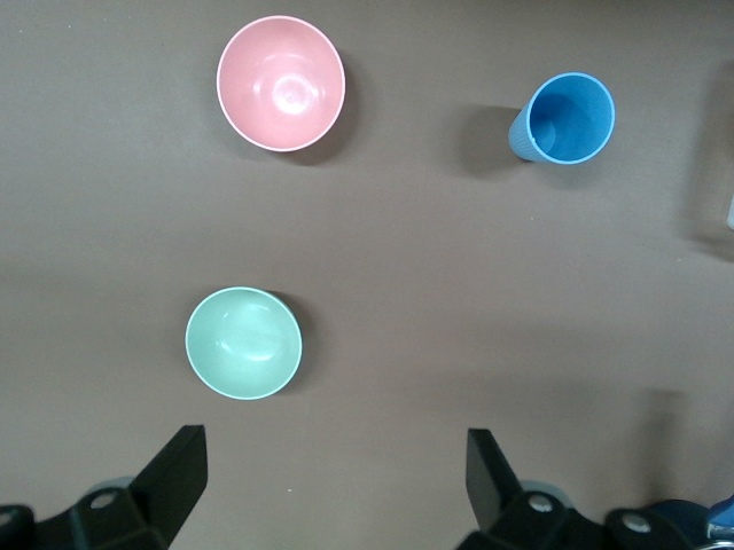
If a hook dragged the blue cup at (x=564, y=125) horizontally until it reached the nearer side edge of the picture, would it move right or left? right
If you covered the half of the photo that does show the blue cup, which half would stay visible, left or right? left
